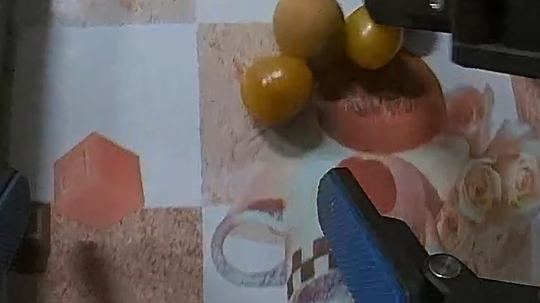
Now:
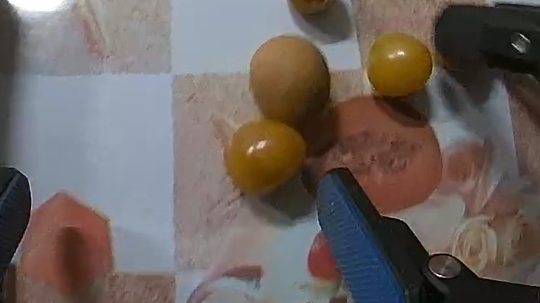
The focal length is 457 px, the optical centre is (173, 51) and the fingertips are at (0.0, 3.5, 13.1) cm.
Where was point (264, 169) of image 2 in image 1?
[281, 104]
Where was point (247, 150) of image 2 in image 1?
[268, 83]
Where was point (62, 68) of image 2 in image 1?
[93, 20]
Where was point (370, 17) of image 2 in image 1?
out of view
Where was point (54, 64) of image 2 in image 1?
[85, 17]
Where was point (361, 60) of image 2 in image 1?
[368, 11]
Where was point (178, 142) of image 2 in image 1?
[203, 84]
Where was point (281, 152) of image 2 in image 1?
[296, 89]
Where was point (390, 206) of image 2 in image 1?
[400, 145]
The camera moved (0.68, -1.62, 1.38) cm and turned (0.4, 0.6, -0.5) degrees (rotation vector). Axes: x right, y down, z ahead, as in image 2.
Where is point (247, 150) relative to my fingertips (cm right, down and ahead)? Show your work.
Match in image 1: (268, 83)
Lens distortion: small
Corrected for the turn = (268, 83) rotated by (-0.4, -0.6, 0.5) degrees = (263, 87)
Parallax in y = 87 - 150 = -63 px
Pixels from centre = 87 - 51 = 36 px
Depth = (focal length * move down - pixels from centre * move ahead) / parallax = (457 * (-1.62) - 36 * 1.38) / (-63) = (-740.34 - 49.68) / (-63) = -790.02 / (-63) = 12.5 cm
Right of the camera = (x - centre x) * depth / focal length = (247 - 173) * 12.5 / 457 = 2.0 cm
Down from the camera = (y - centre y) * depth / focal length = (150 - 51) * 12.5 / 457 = 2.7 cm
Offset = (right, down, depth) - fingertips = (2.0, 2.7, 12.5) - (0.0, 3.5, 13.1) = (2.0, -0.8, -0.6) cm
If I closed now, would that point be between the fingertips? maybe
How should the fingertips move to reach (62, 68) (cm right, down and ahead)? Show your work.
Match in image 1: (93, 20)
Lens distortion: small
Corrected for the turn = (93, 20) rotated by (-0.4, -0.6, 0.5) degrees = (88, 22)
Parallax in y = 22 - 68 = -46 px
Pixels from centre = 22 - 51 = -29 px
Depth = (focal length * move down - pixels from centre * move ahead) / parallax = (457 * (-1.62) - (-29) * 1.38) / (-46) = (-740.34 - (-40.02)) / (-46) = -700.32 / (-46) = 15.2 cm
Right of the camera = (x - centre x) * depth / focal length = (62 - 173) * 15.2 / 457 = -3.7 cm
Down from the camera = (y - centre y) * depth / focal length = (68 - 51) * 15.2 / 457 = 0.6 cm
Offset = (right, down, depth) - fingertips = (-3.7, 0.6, 15.2) - (0.0, 3.5, 13.1) = (-3.7, -2.9, 2.1) cm
If I closed now, would that point be between the fingertips? no
